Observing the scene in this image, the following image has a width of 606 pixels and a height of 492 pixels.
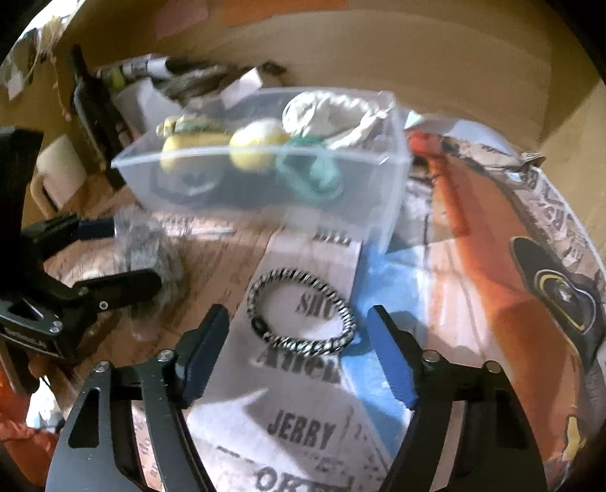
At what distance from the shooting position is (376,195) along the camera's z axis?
0.129 meters

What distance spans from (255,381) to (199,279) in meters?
0.083

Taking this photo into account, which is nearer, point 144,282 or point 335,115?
point 144,282

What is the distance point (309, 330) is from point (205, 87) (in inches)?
13.58

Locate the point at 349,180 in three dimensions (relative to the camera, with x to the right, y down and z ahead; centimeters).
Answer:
(3.0, -4.0, 12.6)

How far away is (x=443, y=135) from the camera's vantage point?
274 millimetres

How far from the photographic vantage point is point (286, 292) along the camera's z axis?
0.472ft

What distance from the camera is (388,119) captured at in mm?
162

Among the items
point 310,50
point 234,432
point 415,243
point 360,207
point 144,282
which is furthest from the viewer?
point 310,50

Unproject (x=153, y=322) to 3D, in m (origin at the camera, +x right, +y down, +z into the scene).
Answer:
(-0.098, 0.049, 0.133)

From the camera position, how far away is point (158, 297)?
0.126m

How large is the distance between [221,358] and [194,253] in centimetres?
9.1

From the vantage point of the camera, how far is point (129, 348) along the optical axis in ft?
0.392

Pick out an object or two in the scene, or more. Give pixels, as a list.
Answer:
- black-and-white braided bracelet (300, 314)

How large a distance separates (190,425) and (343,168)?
16.4cm

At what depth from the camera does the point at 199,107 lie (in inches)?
10.63

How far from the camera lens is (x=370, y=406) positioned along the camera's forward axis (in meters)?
0.092

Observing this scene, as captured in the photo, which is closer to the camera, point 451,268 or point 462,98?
point 451,268
